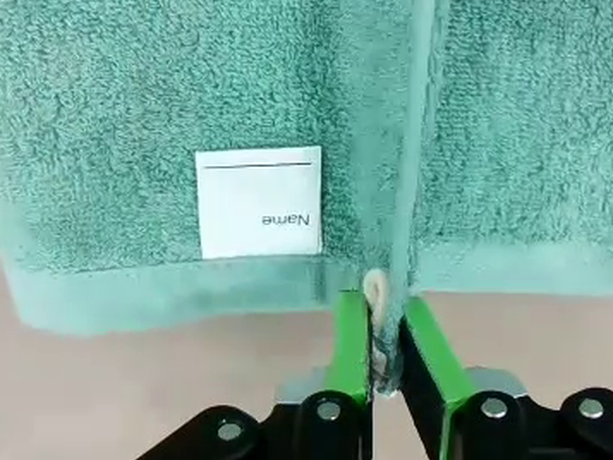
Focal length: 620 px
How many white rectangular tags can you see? Just one
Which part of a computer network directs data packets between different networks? A router
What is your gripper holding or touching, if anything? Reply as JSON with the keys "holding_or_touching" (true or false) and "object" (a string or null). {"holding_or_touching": true, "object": "green terry towel"}
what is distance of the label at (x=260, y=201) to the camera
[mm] 161
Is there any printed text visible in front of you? Yes, there is a printed word in view.
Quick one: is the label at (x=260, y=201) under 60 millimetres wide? yes
